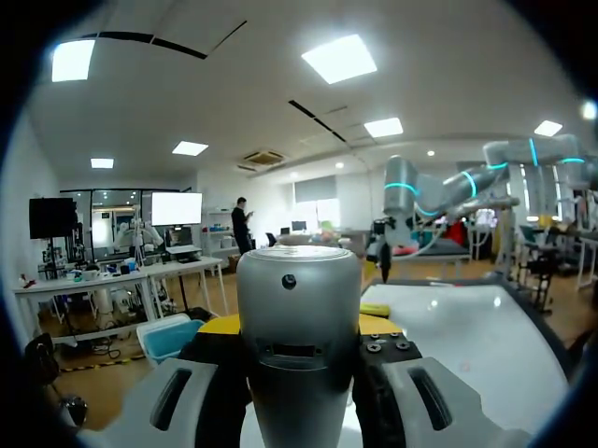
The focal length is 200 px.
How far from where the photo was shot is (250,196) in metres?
5.438

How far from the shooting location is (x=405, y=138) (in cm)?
327.5

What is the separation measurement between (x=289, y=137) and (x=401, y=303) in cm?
341.2

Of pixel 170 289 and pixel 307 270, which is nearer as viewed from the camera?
pixel 307 270

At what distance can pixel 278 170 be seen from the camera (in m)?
5.001

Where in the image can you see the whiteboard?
(476,328)

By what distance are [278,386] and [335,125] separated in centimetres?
343.2

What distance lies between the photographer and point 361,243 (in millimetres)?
5026

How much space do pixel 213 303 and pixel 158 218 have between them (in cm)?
143.6

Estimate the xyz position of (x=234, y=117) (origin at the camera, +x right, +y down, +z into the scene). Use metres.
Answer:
(-0.994, -1.628, 2.364)

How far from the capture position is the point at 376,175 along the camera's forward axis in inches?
185.14

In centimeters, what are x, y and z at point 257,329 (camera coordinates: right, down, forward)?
(-1.8, 3.9, 7.0)

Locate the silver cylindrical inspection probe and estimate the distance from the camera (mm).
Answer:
(300, 280), 68 mm

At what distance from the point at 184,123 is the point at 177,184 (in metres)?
3.128

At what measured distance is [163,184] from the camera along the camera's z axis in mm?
4375

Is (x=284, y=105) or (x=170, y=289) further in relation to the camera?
(x=170, y=289)

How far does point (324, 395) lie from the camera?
67mm

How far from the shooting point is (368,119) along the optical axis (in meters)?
2.650

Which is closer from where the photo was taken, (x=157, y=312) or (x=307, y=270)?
(x=307, y=270)
